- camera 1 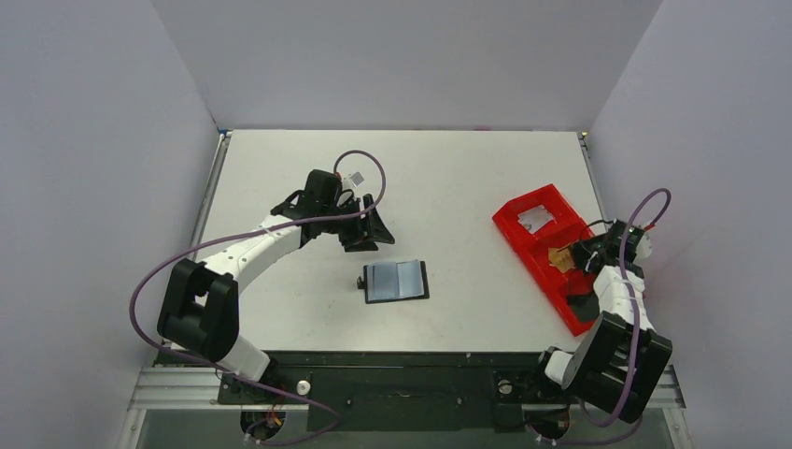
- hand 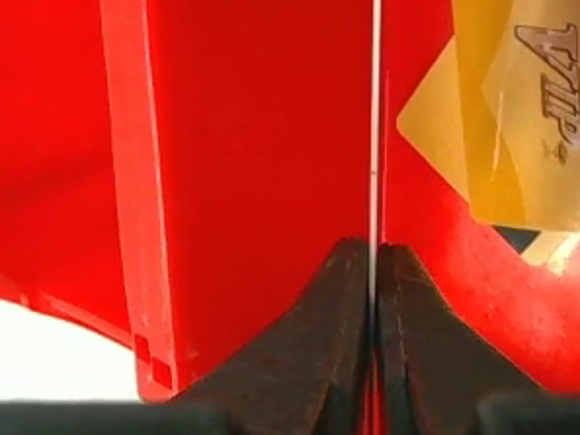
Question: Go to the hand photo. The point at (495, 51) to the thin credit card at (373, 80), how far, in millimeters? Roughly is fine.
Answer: around 38 millimetres

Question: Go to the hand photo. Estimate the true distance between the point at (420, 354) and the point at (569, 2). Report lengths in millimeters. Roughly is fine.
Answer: around 123 millimetres

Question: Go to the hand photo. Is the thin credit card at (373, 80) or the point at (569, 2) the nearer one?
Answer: the point at (569, 2)

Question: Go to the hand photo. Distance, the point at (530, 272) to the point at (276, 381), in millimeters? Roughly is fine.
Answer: around 148 millimetres

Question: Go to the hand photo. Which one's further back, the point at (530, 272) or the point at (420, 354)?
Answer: the point at (530, 272)

